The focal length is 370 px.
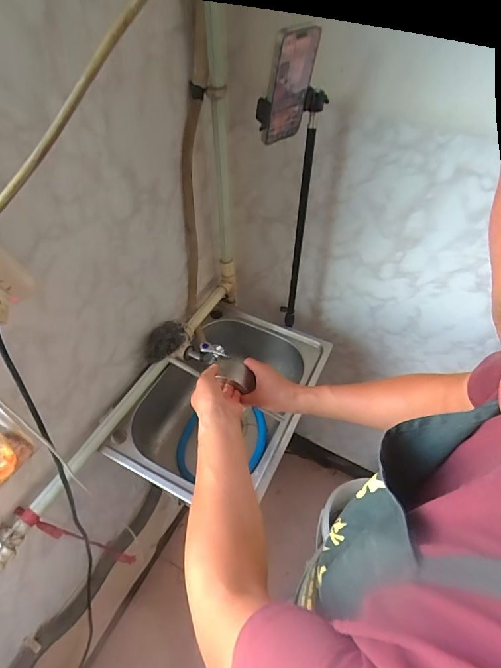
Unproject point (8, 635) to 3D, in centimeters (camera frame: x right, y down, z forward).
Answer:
(-48.2, 59.9, 73.4)

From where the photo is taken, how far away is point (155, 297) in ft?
2.469

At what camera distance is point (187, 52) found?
57.9 cm

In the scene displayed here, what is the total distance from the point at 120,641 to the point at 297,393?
1147mm

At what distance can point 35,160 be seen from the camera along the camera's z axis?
0.313 meters

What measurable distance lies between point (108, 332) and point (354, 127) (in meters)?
0.569

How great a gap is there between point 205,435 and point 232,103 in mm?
589

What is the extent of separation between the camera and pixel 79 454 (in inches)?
26.02

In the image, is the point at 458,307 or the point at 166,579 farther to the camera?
the point at 166,579

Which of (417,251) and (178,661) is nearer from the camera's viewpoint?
(417,251)

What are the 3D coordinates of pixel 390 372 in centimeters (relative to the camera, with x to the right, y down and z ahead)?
(38.7, 10.7, 101.8)

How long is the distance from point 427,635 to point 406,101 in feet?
2.254

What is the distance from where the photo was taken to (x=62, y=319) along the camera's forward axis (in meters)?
0.555

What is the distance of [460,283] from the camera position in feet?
2.474

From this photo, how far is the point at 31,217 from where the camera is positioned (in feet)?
1.586

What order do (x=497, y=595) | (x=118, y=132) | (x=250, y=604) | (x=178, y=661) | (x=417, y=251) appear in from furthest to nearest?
(x=178, y=661) → (x=417, y=251) → (x=118, y=132) → (x=250, y=604) → (x=497, y=595)

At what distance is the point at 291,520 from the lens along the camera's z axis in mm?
1352

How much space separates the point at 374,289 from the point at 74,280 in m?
0.635

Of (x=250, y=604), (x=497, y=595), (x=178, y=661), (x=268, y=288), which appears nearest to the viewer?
(x=497, y=595)

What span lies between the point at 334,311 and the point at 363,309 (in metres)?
0.079

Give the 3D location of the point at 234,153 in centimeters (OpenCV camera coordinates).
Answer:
(-3.4, -38.9, 79.4)

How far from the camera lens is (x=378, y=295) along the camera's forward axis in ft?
2.859

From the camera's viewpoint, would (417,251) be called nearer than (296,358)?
Yes
